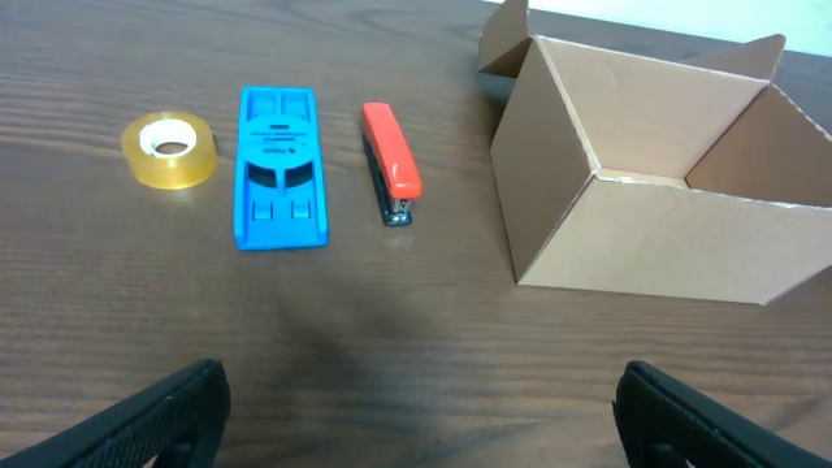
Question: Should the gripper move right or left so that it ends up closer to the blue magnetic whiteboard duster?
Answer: Left.

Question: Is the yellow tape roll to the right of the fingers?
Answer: No.

